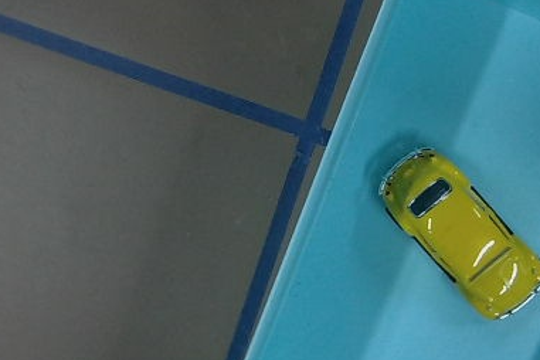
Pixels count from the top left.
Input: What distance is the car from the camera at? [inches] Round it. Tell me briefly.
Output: The camera depth at the car is 14 in.
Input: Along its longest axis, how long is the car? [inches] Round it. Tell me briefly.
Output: At full length, the car measures close to 4 in.
